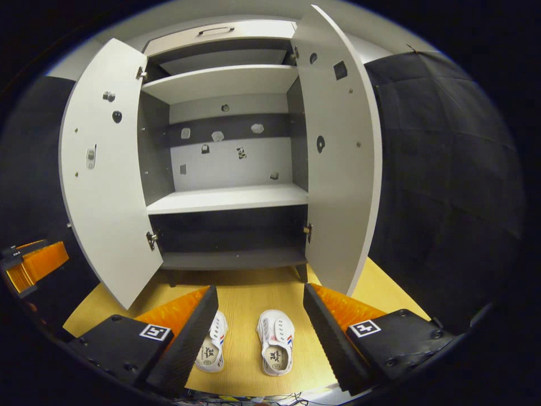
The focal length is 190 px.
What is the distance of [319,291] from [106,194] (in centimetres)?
41.2

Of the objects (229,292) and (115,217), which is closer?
(115,217)

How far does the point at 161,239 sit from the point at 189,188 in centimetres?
27.7

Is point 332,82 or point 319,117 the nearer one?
point 332,82

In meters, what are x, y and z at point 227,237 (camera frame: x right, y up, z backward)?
(-0.160, -0.147, -0.658)

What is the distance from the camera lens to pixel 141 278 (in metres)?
0.331

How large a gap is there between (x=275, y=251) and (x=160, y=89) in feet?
2.371

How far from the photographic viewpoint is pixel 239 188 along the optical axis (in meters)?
0.661

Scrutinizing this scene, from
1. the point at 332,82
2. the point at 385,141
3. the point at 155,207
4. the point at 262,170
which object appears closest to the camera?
the point at 332,82

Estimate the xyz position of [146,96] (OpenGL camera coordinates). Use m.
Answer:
(-0.389, 0.402, -0.373)

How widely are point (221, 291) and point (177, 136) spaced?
685 mm

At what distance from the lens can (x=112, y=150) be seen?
26.5 centimetres

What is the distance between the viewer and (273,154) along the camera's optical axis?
26.99 inches

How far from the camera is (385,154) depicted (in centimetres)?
84.9

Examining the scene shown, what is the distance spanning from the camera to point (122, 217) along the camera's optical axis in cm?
30.7

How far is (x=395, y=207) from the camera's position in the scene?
2.739ft

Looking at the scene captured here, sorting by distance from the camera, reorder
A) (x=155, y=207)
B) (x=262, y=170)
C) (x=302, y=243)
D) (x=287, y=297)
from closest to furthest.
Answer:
(x=155, y=207)
(x=287, y=297)
(x=302, y=243)
(x=262, y=170)

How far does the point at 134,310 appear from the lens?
339 millimetres

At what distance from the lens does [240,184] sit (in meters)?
0.708

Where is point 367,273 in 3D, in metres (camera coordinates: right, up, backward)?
(0.374, -0.294, -0.560)

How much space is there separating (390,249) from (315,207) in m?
0.803

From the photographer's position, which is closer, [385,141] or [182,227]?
[182,227]

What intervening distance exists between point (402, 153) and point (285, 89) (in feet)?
2.289
